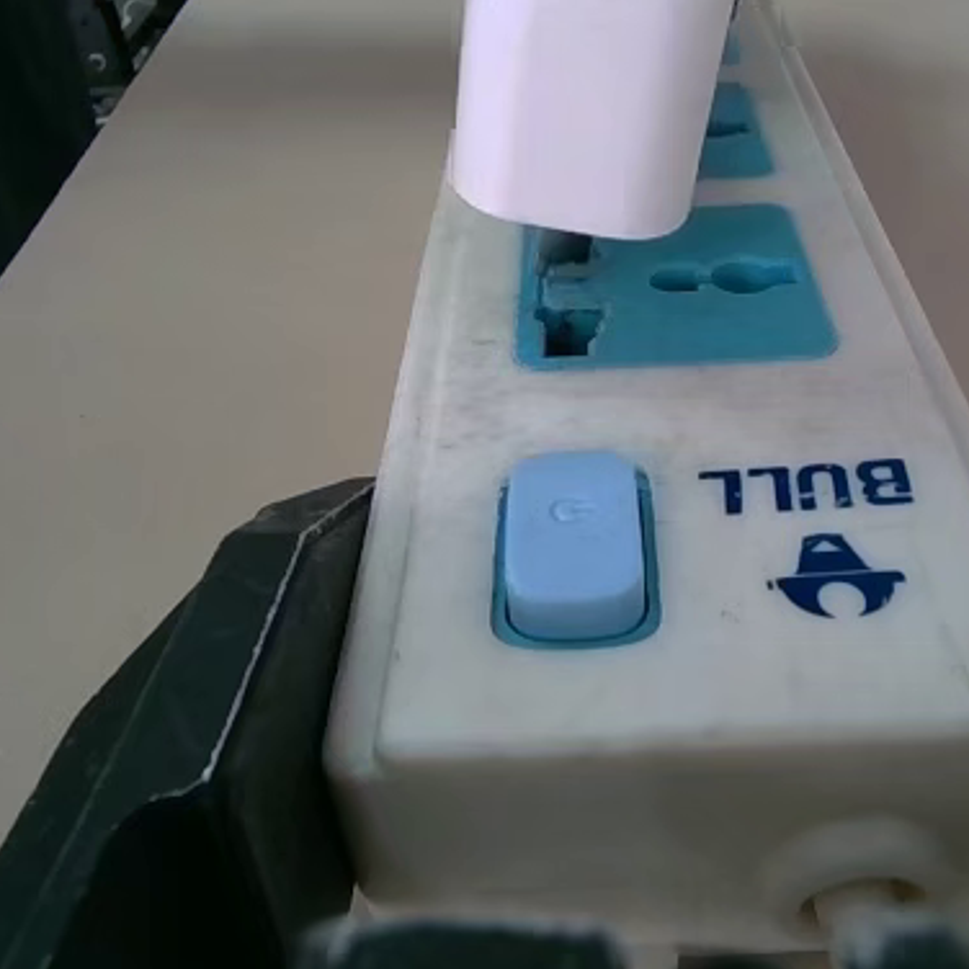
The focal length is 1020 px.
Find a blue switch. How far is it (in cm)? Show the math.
Position in the image: (573, 560)
Opposite edges: (501, 547), (645, 547)
Span in pixels = 645 - 501 = 144 px
Real span ~ 1.0 cm
Depth = focal length * real span / span in pixels = 1020 * 1.0 / 144 = 7.1 cm
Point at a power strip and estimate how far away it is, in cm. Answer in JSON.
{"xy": [715, 650], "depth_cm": 7.0}
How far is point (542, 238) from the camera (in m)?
0.110
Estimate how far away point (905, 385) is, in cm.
9.1
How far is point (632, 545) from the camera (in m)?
0.074
